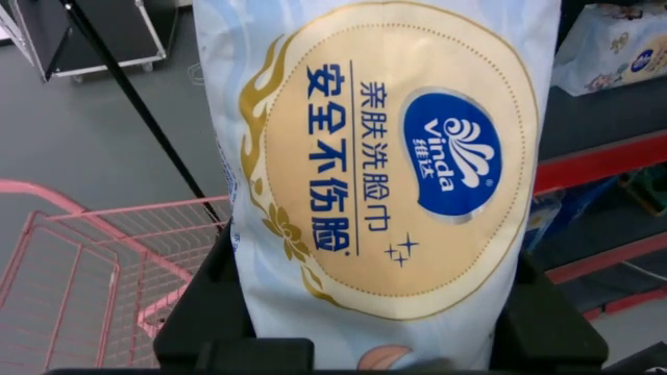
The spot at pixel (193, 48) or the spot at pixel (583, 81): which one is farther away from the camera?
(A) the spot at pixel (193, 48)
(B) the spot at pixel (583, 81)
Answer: A
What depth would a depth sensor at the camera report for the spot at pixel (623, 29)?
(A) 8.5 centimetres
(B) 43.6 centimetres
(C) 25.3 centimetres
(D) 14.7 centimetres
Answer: B
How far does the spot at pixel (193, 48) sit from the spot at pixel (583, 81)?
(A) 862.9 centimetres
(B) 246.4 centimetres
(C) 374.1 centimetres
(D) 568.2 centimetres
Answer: B
